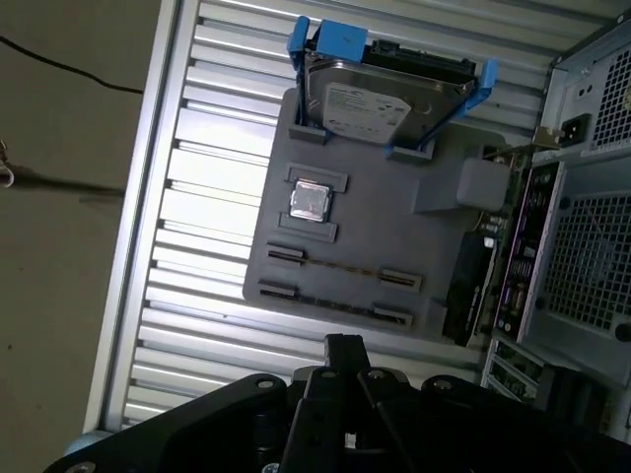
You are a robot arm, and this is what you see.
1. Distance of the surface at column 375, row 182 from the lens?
36.7 centimeters
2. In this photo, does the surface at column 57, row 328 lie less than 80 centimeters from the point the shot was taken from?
No
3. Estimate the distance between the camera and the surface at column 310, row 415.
9.4 centimeters
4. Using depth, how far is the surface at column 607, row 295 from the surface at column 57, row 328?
137.8 centimeters
